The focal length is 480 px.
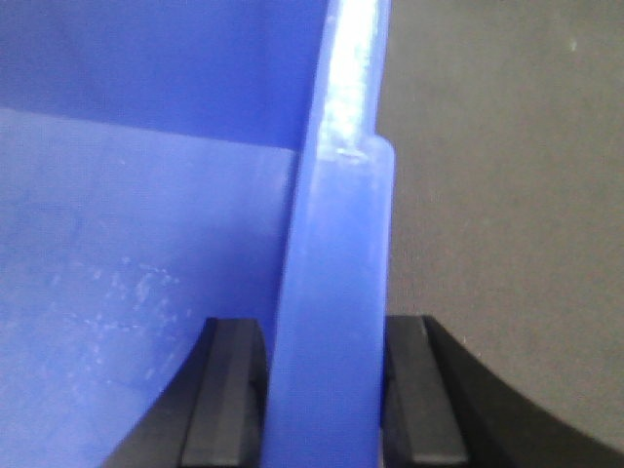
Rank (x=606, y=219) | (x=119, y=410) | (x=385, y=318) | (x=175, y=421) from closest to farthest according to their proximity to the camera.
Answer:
(x=175, y=421), (x=385, y=318), (x=119, y=410), (x=606, y=219)

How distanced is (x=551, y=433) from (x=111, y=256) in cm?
25.9

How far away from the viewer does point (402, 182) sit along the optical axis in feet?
1.652

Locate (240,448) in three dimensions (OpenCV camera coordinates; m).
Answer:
(-0.011, 0.035, 0.074)

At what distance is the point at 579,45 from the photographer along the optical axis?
0.642 meters

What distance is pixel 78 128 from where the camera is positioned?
31.1 cm

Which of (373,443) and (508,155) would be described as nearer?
(373,443)

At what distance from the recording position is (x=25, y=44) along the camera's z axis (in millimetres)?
249

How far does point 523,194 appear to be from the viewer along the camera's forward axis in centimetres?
51.4

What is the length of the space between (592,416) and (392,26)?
1.431ft

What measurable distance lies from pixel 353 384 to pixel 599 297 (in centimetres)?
45.4

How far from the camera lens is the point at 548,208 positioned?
0.509 metres

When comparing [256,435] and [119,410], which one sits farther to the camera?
[119,410]

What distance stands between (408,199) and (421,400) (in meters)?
0.420

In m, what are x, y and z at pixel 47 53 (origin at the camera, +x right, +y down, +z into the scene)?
(-0.139, -0.087, 0.255)

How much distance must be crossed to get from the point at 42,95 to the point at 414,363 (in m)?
0.287

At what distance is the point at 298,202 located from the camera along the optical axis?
11.2 centimetres

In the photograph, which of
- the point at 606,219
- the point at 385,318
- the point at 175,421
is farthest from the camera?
the point at 606,219

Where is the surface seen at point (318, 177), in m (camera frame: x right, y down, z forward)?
(0.001, -0.009, 0.114)

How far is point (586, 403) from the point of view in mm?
415

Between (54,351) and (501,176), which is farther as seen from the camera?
(501,176)

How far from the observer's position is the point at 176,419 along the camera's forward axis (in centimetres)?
7.8

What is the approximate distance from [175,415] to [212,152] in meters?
0.245
